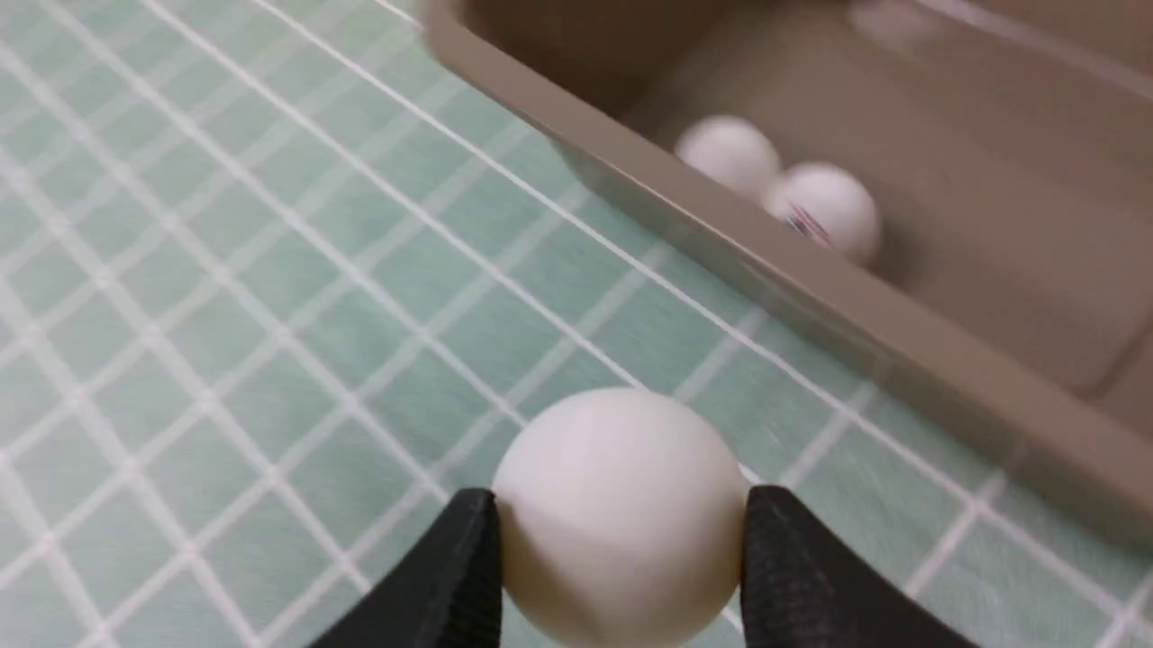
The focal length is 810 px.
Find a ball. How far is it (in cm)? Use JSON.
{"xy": [618, 482], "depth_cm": 10.7}
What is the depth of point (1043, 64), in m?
0.326
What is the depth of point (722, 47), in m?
0.363
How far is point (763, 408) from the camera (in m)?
0.284
